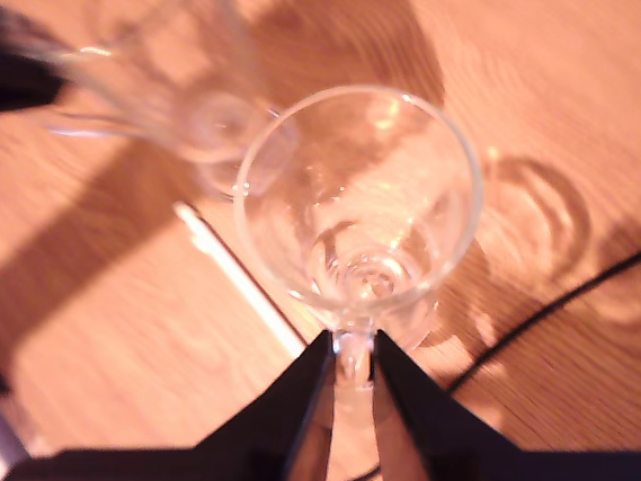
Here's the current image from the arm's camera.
From the camera, the pen located at x=241, y=276 is more distant than the spot at pixel x=588, y=418 by five centimetres.
The vector from the pen located at x=241, y=276 to the spot at pixel x=410, y=410 has a length of twenty-one centimetres.
Comparing the spot at pixel x=192, y=221 and the spot at pixel x=410, y=410, the smaller distance from the camera belongs to the spot at pixel x=410, y=410.
